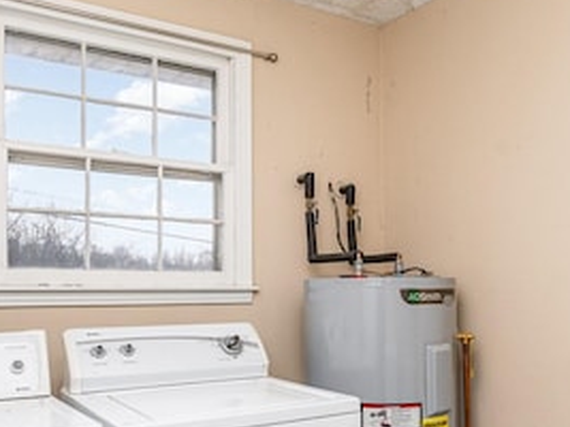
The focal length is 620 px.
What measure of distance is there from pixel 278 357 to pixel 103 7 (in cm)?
154

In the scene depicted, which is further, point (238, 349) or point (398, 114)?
point (398, 114)

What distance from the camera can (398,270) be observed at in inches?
105

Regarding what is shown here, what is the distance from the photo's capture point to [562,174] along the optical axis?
2211 millimetres

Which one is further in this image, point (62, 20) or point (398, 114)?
point (398, 114)

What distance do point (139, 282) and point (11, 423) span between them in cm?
94

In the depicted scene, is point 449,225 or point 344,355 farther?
point 449,225

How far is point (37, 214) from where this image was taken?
2.28 metres

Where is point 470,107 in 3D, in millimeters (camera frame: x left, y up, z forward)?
(-764, 418, 2596)

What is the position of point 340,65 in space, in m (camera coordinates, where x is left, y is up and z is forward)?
(-0.26, 0.67, 2.97)

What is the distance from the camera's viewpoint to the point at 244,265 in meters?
2.58

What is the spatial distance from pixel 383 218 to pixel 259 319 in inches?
32.3

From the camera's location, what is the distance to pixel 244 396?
6.13 ft

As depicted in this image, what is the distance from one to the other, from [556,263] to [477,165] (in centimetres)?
54

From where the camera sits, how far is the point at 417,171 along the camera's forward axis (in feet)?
9.27

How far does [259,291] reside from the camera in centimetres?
261

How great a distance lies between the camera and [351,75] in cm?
300

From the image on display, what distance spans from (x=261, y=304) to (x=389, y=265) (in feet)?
2.12

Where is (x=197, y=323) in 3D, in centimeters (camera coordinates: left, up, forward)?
(34, -44, 240)

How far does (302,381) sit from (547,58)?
5.27 ft

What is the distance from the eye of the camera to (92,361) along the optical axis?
6.40 ft
